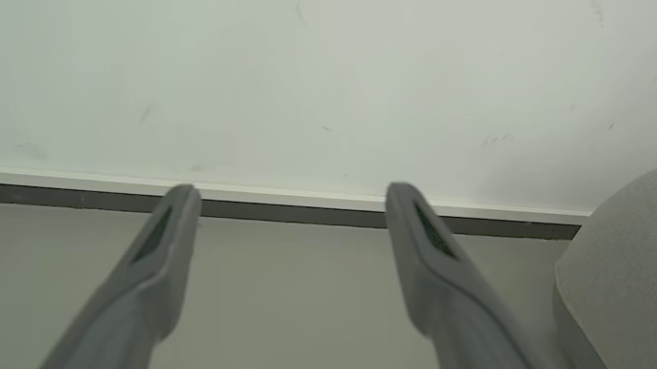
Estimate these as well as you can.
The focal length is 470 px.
the spot at pixel x=618, y=61 camera depth ... 750 mm.
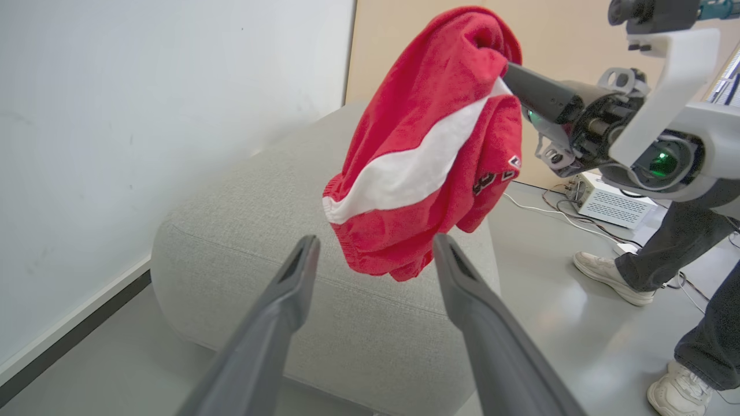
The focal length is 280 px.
the spot at pixel x=229, y=245 camera depth ... 401 mm.
